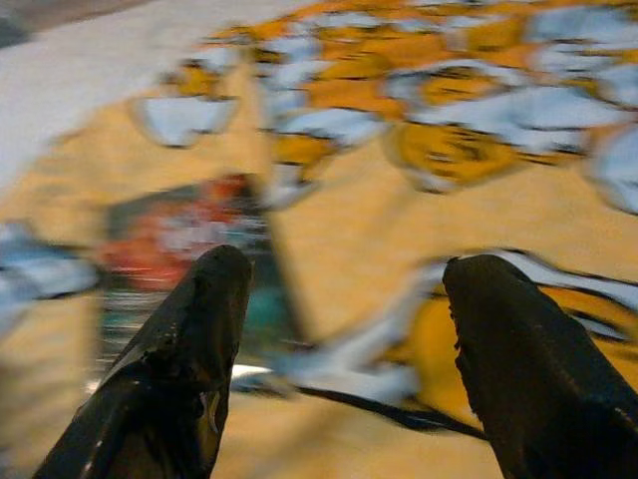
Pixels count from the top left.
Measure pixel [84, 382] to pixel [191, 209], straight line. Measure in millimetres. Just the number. 154
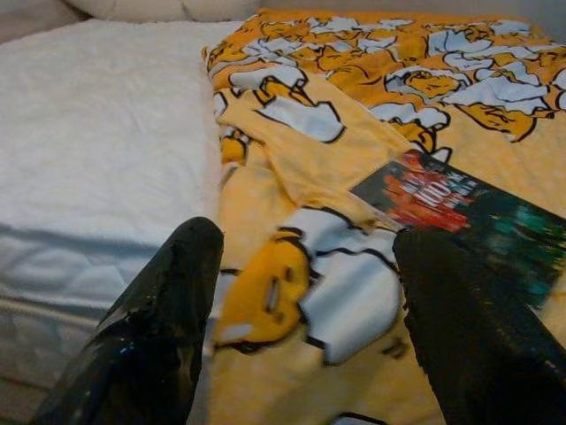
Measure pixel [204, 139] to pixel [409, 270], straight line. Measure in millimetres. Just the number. 505
